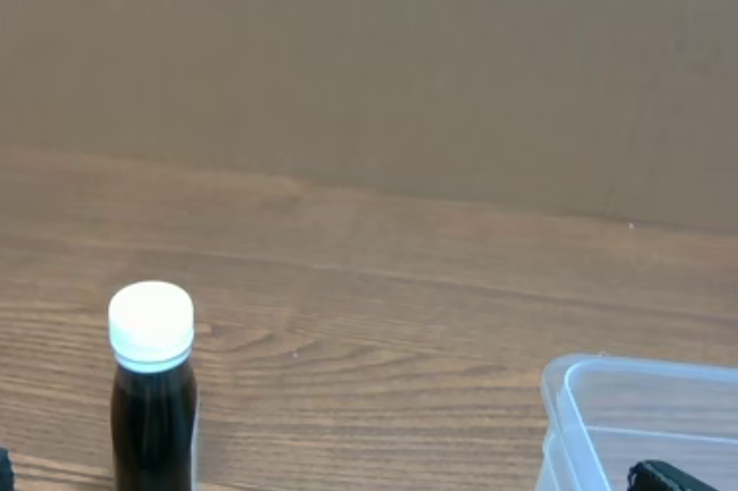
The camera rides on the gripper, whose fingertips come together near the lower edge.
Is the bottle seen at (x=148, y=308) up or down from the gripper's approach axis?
Down.
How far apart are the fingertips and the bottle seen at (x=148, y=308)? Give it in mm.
~147 mm.
